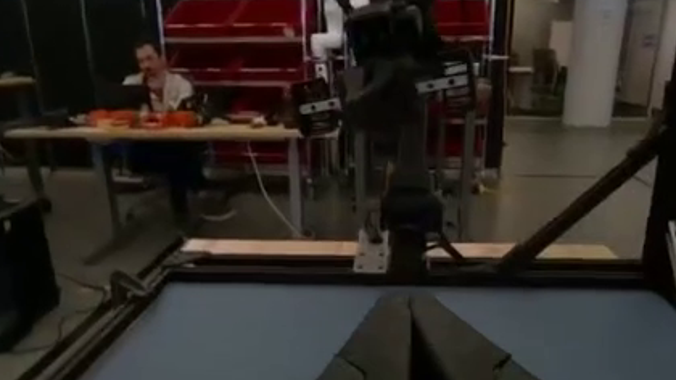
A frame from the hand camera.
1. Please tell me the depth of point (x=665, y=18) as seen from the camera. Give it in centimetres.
525.9 centimetres
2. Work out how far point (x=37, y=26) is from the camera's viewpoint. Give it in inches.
183.0 inches
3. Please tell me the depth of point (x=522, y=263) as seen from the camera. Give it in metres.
0.750 metres
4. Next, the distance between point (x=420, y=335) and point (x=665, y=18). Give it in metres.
6.417 metres
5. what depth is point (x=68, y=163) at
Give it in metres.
5.049 metres
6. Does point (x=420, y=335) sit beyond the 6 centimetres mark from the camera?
Yes
